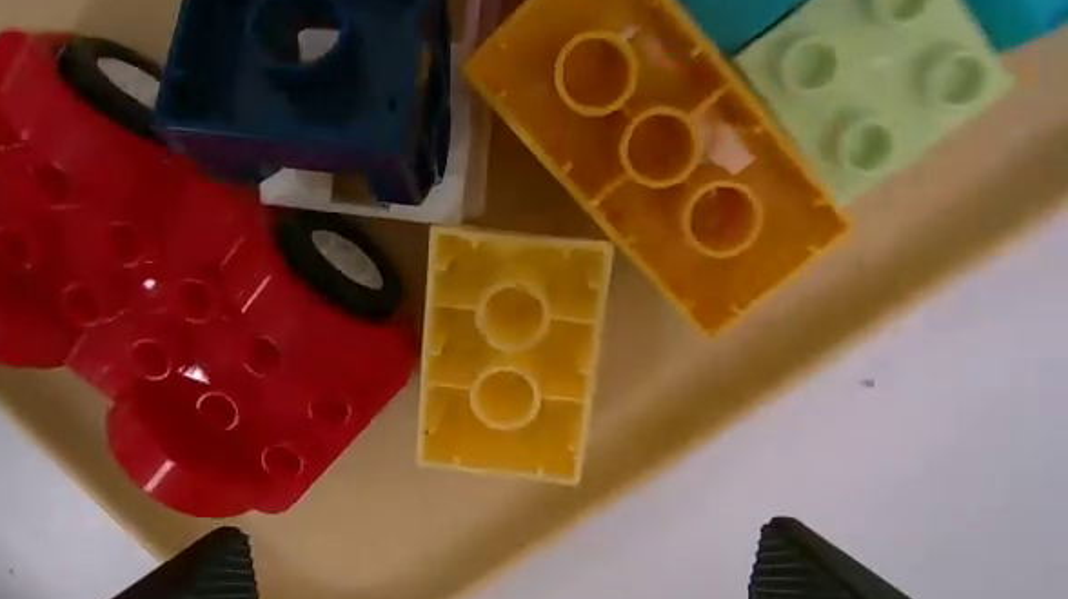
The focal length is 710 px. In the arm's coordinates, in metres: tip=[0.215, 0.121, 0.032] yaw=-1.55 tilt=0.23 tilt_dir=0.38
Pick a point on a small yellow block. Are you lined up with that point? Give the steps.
Small yellow block: pixel (513, 353)
Spot straight below the gripper: (523, 435)
Offset right in the image ≈ -0.002 m
Offset up in the image ≈ 0.016 m
Image right, in the arm's axes = (cos(yaw), sin(yaw)) = (cos(-1.55), sin(-1.55)) = (0.021, -1.000)
Image up, in the arm's axes = (-sin(yaw), cos(yaw)) = (1.000, 0.021)
Move = offset right * image right + offset up * image up = -0.002 * (0.021, -1.000) + 0.016 * (1.000, 0.021) = (0.016, 0.002) m
Target = tip + move = (0.215, 0.121) + (0.016, 0.002) = (0.231, 0.123) m
Length of the move = sqrt(0.016^2 + 0.002^2) = 0.016 m
Lined up (within 0.02 m)? 0.016 < 0.02, so yes
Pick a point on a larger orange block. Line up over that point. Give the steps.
Larger orange block: pixel (667, 102)
Spot straight below the gripper: (523, 435)
Offset right in the image ≈ 0.023 m
Offset up in the image ≈ 0.061 m
Image right, in the arm's axes = (cos(yaw), sin(yaw)) = (cos(-1.55), sin(-1.55)) = (0.021, -1.000)
Image up, in the arm's axes = (-sin(yaw), cos(yaw)) = (1.000, 0.021)
Move = offset right * image right + offset up * image up = 0.023 * (0.021, -1.000) + 0.061 * (1.000, 0.021) = (0.061, -0.022) m
Target = tip + move = (0.215, 0.121) + (0.061, -0.022) = (0.276, 0.099) m
Length of the move = sqrt(0.061^2 + (-0.022)^2) = 0.065 m
Lined up already (within 0.02 m)? 0.065 >= 0.02, so no
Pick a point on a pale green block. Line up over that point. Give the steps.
Pale green block: pixel (896, 39)
Spot straight below the gripper: (523, 435)
Offset right in the image ≈ 0.058 m
Offset up in the image ≈ 0.070 m
Image right, in the arm's axes = (cos(yaw), sin(yaw)) = (cos(-1.55), sin(-1.55)) = (0.021, -1.000)
Image up, in the arm's axes = (-sin(yaw), cos(yaw)) = (1.000, 0.021)
Move = offset right * image right + offset up * image up = 0.058 * (0.021, -1.000) + 0.070 * (1.000, 0.021) = (0.071, -0.057) m
Target = tip + move = (0.215, 0.121) + (0.071, -0.057) = (0.286, 0.064) m
Length of the move = sqrt(0.071^2 + (-0.057)^2) = 0.091 m
Lined up already (within 0.02 m)? 0.091 >= 0.02, so no
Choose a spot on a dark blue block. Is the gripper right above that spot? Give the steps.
Dark blue block: pixel (231, 135)
Spot straight below the gripper: (523, 435)
Offset right in the image ≈ -0.037 m
Offset up in the image ≈ 0.057 m
Image right, in the arm's axes = (cos(yaw), sin(yaw)) = (cos(-1.55), sin(-1.55)) = (0.021, -1.000)
Image up, in the arm's axes = (-sin(yaw), cos(yaw)) = (1.000, 0.021)
Move = offset right * image right + offset up * image up = -0.037 * (0.021, -1.000) + 0.057 * (1.000, 0.021) = (0.056, 0.038) m
Target = tip + move = (0.215, 0.121) + (0.056, 0.038) = (0.271, 0.159) m
Length of the move = sqrt(0.056^2 + 0.038^2) = 0.068 m
Lined up (within 0.02 m)? 0.068 >= 0.02, so no
